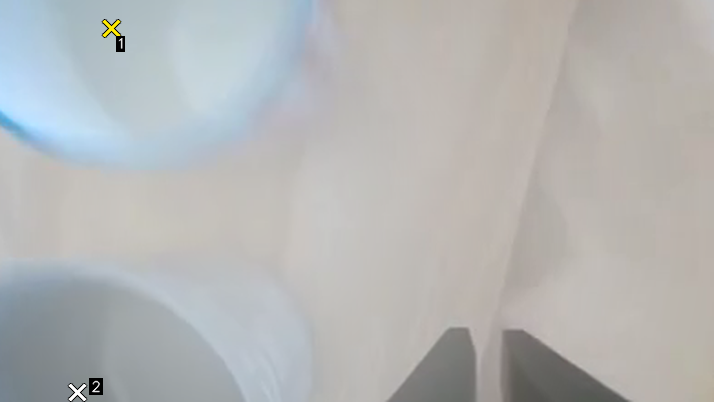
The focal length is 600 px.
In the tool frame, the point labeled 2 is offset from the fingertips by 0.14 m left, 0.06 m down and 0.09 m forward.
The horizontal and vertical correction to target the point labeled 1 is 0.08 m left and 0.06 m up.
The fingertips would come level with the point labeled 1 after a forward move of 0.04 m.
